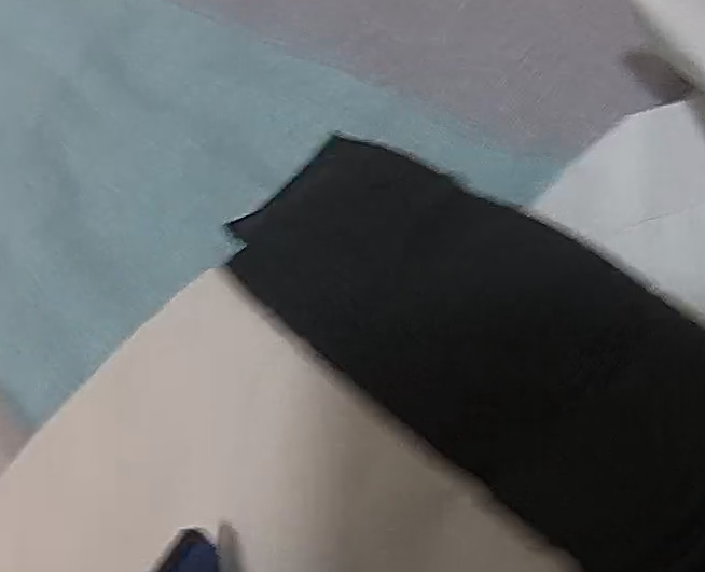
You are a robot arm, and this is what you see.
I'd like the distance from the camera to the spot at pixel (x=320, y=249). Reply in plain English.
The depth of the spot at pixel (x=320, y=249) is 0.136 m.
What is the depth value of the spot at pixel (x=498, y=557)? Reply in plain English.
The z-distance from the camera to the spot at pixel (x=498, y=557) is 0.097 m.
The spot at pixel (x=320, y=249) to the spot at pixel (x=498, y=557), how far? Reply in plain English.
Measured in 3D, the distance from the spot at pixel (x=320, y=249) to the spot at pixel (x=498, y=557) is 0.070 m.
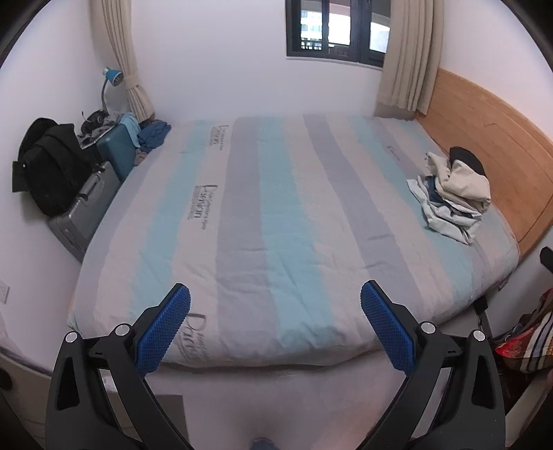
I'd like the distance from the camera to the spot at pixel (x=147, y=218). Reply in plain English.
The depth of the spot at pixel (x=147, y=218) is 0.656 m.
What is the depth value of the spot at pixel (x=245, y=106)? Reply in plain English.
The z-distance from the camera to the spot at pixel (x=245, y=106) is 1.151 m.
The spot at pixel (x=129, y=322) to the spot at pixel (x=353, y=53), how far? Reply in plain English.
Measured in 3D, the distance from the spot at pixel (x=129, y=322) to the spot at pixel (x=353, y=53) is 1.741 m.
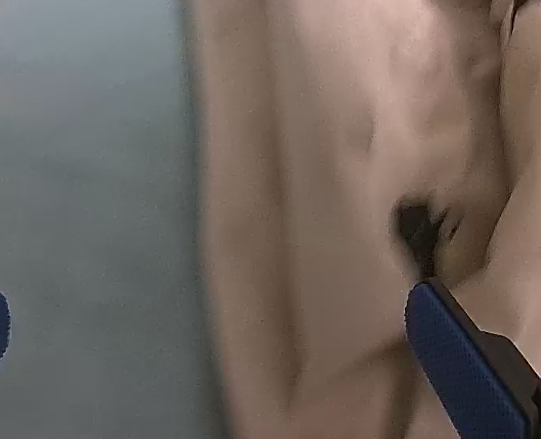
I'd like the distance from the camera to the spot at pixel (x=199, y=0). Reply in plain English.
The depth of the spot at pixel (x=199, y=0) is 0.157 m.
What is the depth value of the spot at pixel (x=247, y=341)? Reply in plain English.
The z-distance from the camera to the spot at pixel (x=247, y=341) is 0.151 m.
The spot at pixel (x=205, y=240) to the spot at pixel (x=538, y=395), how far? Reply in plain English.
Measured in 3D, the distance from the spot at pixel (x=205, y=240) to the spot at pixel (x=538, y=395) is 0.108 m.
